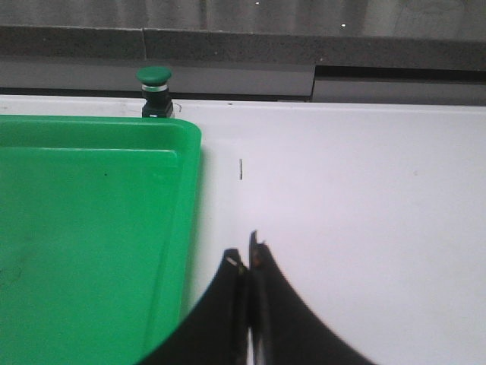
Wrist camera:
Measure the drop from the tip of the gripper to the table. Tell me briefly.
The tool tip's height over the table is 0.136 m.
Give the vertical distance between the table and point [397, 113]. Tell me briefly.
Relative to the table, the height of point [397, 113] is 0.000 m.
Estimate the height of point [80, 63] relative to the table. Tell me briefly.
Relative to the table, the height of point [80, 63] is 0.045 m.
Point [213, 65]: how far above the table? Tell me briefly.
Relative to the table, the height of point [213, 65] is 0.049 m.
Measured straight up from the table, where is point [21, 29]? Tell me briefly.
Point [21, 29] is 0.089 m above the table.
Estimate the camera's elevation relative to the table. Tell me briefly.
The camera is 0.231 m above the table.
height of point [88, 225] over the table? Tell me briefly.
Measured up from the table, point [88, 225] is at 0.000 m.
